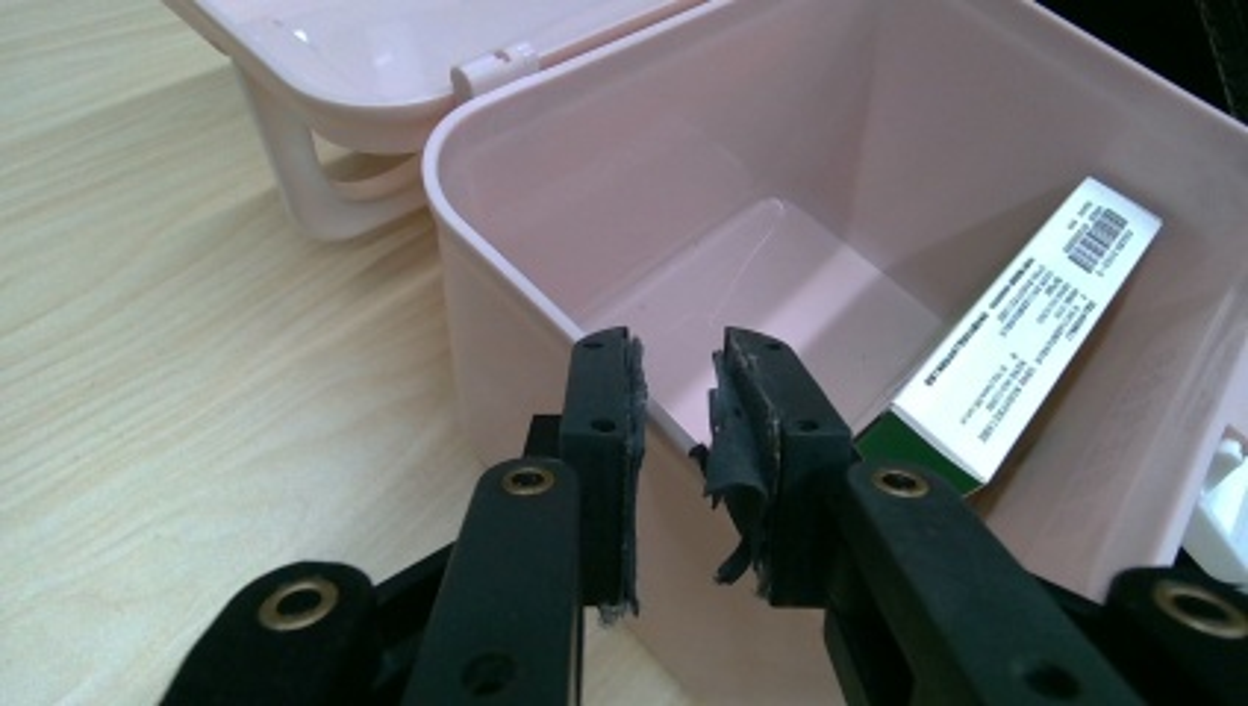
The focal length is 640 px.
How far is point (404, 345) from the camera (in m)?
0.248
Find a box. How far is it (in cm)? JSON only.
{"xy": [787, 169], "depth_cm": 30.5}
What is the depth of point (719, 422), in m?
0.092
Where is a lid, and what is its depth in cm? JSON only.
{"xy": [366, 51], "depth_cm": 19.2}
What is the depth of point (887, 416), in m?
0.158
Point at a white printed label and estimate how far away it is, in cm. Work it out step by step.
Position in the image: (972, 395)
Edges: (988, 294), (1073, 352)
Apparent span = √((1073 - 988)² + (352 - 294)²) = 103 px
Real span ≈ 2.7 cm
Distance from the camera = focal length · real span / apparent span = 640 · 2.7 / 103 = 16.8 cm
